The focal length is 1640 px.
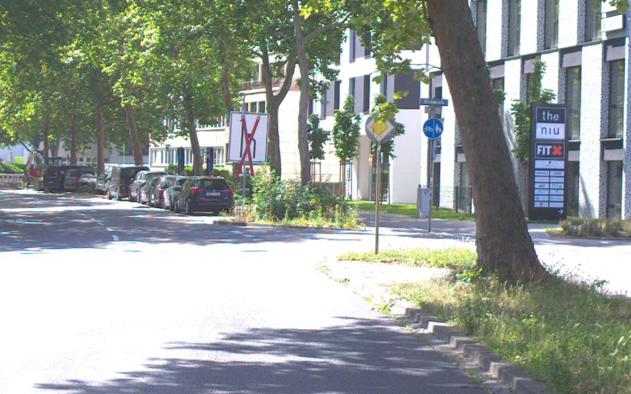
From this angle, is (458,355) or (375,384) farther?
(458,355)

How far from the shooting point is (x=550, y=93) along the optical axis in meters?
56.3

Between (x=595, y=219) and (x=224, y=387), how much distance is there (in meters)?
40.7

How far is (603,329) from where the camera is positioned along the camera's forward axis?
15416 mm

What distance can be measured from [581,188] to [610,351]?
49.7 metres

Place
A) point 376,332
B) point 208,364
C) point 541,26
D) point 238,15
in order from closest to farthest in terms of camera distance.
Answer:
point 208,364, point 376,332, point 238,15, point 541,26

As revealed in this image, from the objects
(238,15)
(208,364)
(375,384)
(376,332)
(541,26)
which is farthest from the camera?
(541,26)

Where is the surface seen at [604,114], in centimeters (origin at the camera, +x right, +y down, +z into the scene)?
(1048, -297, 5987)

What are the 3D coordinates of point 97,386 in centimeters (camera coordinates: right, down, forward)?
(-162, 141, 1220)

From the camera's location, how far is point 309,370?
44.3 feet

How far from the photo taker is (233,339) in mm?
15915

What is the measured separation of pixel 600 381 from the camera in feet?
37.5

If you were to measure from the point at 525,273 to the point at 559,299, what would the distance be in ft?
6.49

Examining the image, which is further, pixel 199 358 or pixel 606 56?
pixel 606 56

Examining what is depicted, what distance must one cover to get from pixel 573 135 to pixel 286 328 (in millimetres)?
37365

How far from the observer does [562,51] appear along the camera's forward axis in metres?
63.9

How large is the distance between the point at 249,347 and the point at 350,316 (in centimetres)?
335

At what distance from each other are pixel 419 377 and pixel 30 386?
3062mm

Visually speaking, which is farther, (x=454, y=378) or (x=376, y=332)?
(x=376, y=332)

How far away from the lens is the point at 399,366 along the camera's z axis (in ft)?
44.2

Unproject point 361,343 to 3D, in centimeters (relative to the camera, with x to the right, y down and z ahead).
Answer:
(43, 138, 1562)

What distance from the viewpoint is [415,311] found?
1912cm

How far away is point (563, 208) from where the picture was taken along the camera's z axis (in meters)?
53.1
